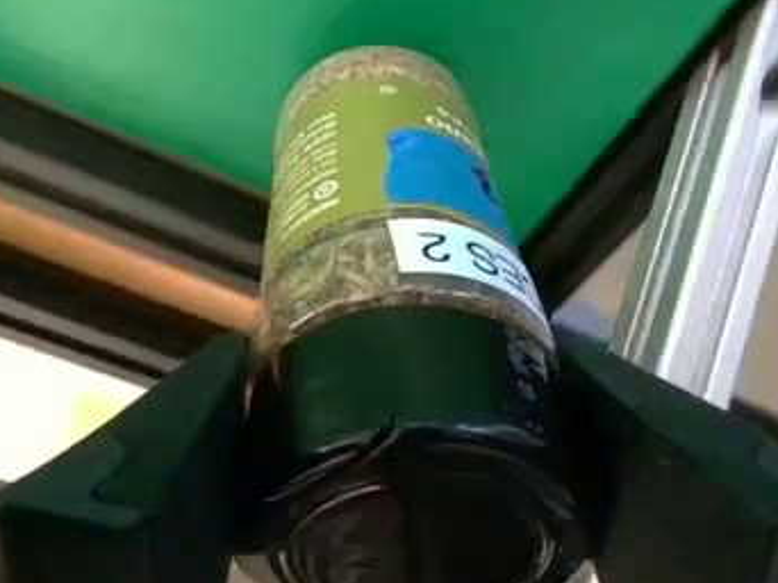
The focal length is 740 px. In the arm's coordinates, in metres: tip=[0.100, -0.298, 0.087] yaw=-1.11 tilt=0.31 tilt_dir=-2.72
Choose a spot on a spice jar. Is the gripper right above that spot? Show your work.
Spice jar: pixel (390, 190)
Where the gripper would land: (381, 373)
Offset right in the image ≈ 0.002 m
Offset up in the image ≈ 0.021 m
Image right, in the arm's axes = (cos(yaw), sin(yaw)) = (cos(-1.11), sin(-1.11)) = (0.445, -0.896)
Image up, in the arm's axes = (-sin(yaw), cos(yaw)) = (0.896, 0.445)
Move = offset right × image right + offset up × image up = 0.002 × (0.445, -0.896) + 0.021 × (0.896, 0.445) = (0.020, 0.008) m
Target = tip + move = (0.100, -0.298) + (0.020, 0.008) = (0.120, -0.290) m
Distance to move = √(0.020² + 0.008²) = 0.022 m
Lined up (within 0.02 m)? 0.022 ≥ 0.02, so no
